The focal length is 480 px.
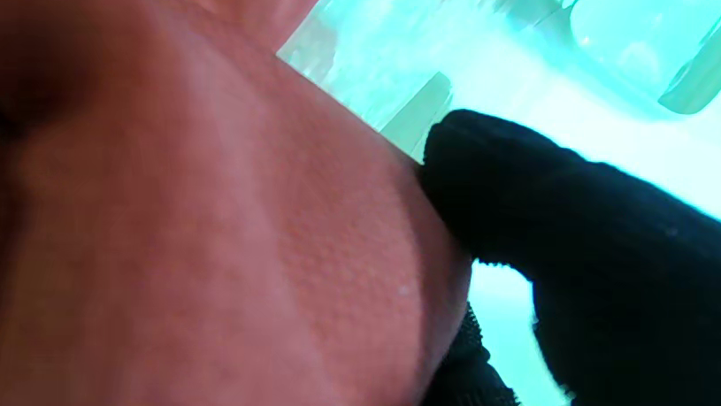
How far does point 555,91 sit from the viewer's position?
2.162 ft

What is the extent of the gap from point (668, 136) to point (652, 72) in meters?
0.09

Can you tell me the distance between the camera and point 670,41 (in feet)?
2.17

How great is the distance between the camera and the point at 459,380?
98 millimetres

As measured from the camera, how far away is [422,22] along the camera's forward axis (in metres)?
0.46

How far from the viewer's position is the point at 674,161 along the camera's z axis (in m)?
0.63

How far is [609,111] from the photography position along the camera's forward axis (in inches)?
25.61

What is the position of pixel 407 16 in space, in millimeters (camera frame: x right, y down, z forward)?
(40, -158, 424)

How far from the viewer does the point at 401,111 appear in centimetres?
58.4

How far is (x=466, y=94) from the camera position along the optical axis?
2.154 ft

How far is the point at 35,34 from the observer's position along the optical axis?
71mm

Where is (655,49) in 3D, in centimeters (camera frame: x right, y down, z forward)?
(39.5, -20.3, 66.0)

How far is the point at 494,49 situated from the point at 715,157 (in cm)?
31.9

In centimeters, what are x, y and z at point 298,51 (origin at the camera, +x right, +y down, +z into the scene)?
(-3.9, -9.6, 31.6)
